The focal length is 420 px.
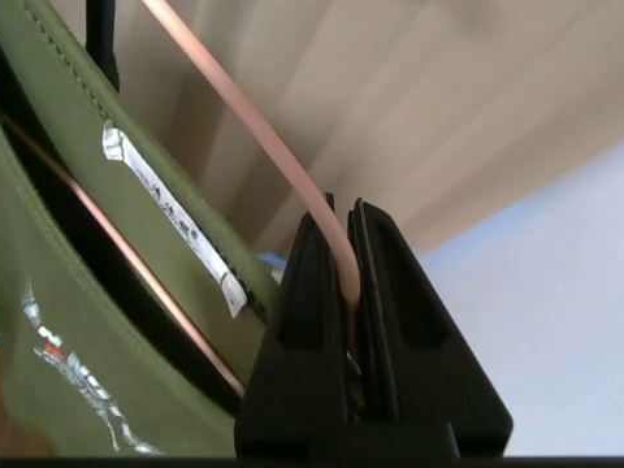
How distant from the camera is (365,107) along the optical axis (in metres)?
0.71

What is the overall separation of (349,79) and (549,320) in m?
0.56

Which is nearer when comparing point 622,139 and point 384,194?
point 622,139

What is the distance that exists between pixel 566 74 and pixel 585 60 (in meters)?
0.03

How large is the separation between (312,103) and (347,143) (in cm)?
10.8

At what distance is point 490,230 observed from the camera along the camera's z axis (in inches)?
34.71

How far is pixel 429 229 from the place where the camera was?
967mm

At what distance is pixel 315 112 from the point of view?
0.74 meters

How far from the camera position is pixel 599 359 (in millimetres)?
692

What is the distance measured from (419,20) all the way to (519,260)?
0.50m

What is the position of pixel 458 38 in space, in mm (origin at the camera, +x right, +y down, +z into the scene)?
(203, -271, 582)

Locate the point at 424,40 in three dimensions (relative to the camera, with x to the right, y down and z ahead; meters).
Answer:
(0.159, -0.271, 0.591)

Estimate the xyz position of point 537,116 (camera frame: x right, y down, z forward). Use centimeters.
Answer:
(35.3, -18.4, 65.6)

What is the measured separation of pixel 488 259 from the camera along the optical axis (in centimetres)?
88.7

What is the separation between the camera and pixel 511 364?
823 millimetres

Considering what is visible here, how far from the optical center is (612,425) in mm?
672

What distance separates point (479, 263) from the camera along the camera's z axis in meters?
0.91

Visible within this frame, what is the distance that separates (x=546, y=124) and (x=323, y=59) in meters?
0.37

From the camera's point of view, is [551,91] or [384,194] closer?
[551,91]

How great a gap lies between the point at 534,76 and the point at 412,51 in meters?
0.18
